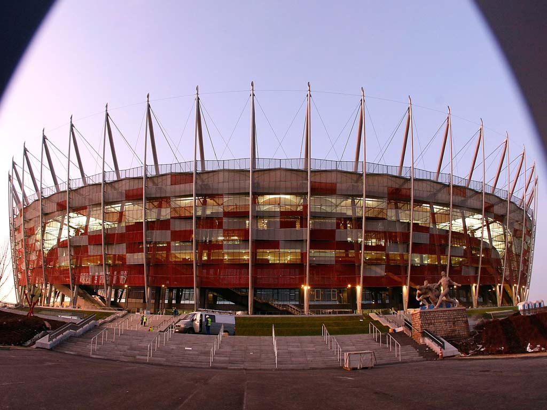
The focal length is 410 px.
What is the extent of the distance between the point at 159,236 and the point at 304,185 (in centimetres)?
2306

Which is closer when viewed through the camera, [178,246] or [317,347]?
[317,347]

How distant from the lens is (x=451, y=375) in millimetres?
18078

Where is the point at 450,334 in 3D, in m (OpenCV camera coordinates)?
(14.17, 10.41, 33.09)

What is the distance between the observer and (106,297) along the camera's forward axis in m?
65.2

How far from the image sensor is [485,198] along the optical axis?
7169 cm

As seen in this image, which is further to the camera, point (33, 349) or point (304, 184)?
point (304, 184)

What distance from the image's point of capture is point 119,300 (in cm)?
7462

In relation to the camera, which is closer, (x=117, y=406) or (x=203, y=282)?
(x=117, y=406)

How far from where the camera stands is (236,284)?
59.8m

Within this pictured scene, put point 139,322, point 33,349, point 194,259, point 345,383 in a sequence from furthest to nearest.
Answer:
point 194,259, point 139,322, point 33,349, point 345,383

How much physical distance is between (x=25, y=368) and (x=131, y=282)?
45465 millimetres

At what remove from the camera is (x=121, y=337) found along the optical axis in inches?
1382

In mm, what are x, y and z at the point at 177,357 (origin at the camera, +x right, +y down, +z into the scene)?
(-6820, 10824, 29250)

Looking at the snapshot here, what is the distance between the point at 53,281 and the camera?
7156 centimetres

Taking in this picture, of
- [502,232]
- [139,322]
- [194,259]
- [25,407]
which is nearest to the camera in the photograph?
[25,407]

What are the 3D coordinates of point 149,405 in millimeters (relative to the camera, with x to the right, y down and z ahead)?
(-3831, 6231, 12812)

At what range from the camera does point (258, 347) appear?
32750 millimetres

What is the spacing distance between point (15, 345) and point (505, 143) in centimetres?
7937

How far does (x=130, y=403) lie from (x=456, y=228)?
2587 inches

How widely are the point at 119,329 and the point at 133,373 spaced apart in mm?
19237

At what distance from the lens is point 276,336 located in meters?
37.1

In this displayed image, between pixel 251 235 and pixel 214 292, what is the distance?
46.3 feet
